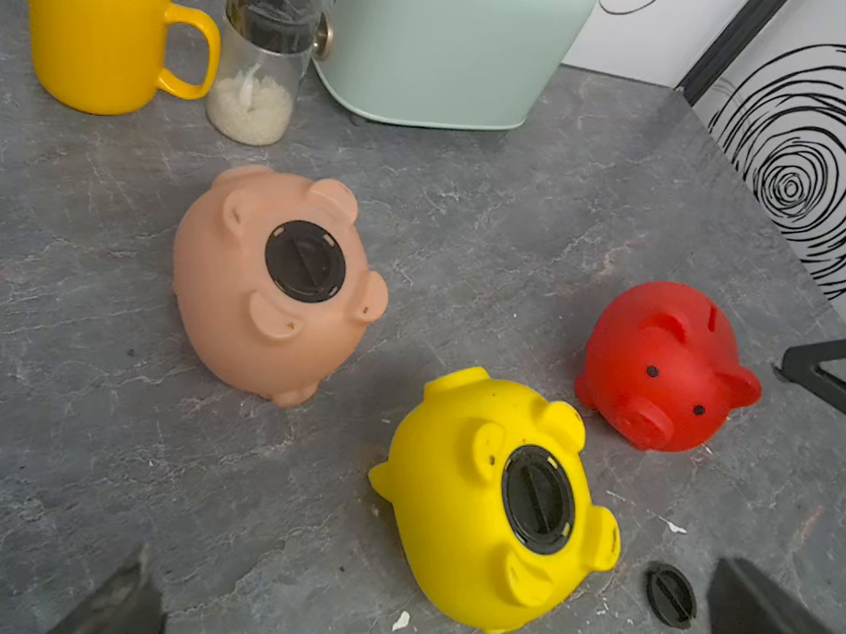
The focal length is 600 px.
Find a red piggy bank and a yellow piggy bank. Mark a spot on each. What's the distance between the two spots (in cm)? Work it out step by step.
Red piggy bank: pixel (666, 382), depth ≈ 39.2 cm
Yellow piggy bank: pixel (505, 531), depth ≈ 26.9 cm
Difference across the image ≈ 12.5 cm
Depth difference = 39.2 - 26.9 = 12.3 cm
Distance = √(difference across the image² + depth difference²) = √(12.5² + 12.3²) = 17.5 cm
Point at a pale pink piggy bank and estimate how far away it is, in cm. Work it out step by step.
Pixel: (280, 292)
Opposite edges: (199, 357), (351, 194)
Span in the image = √((351 - 199)² + (357 - 194)²) = 223 px
Actual span ≈ 11.1 cm
Depth = focal length × actual span / span in the image = 600 × 11.1 / 223 = 29.9 cm
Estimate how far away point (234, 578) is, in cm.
29.8
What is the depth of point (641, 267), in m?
0.599
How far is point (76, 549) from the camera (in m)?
0.278
